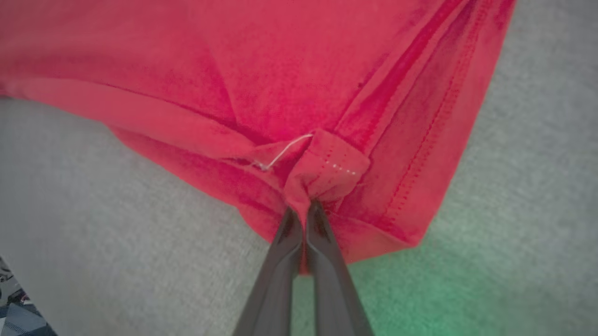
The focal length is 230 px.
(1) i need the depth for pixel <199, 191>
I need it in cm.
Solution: I'd say 11.3cm.
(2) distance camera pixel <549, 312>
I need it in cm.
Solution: Pixel <549, 312> sits about 8.0cm away.
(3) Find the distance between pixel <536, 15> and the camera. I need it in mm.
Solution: Its depth is about 100mm.
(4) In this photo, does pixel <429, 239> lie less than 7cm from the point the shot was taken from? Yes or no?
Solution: No.
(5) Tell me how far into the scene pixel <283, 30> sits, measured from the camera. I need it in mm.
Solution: Around 105mm.
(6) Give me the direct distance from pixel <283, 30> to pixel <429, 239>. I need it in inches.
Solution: Roughly 4.4in.
